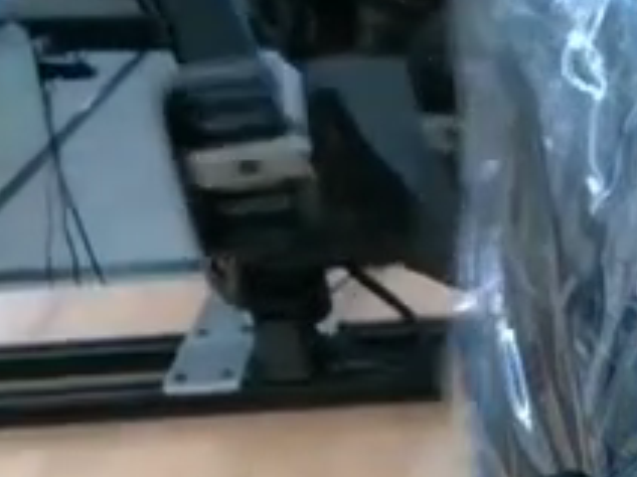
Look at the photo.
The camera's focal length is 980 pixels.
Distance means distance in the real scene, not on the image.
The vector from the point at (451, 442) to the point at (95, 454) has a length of 227 millimetres.
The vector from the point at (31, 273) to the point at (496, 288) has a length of 2889 millimetres.
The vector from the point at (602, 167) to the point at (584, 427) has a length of 30 millimetres.
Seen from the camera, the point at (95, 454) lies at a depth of 647 millimetres.
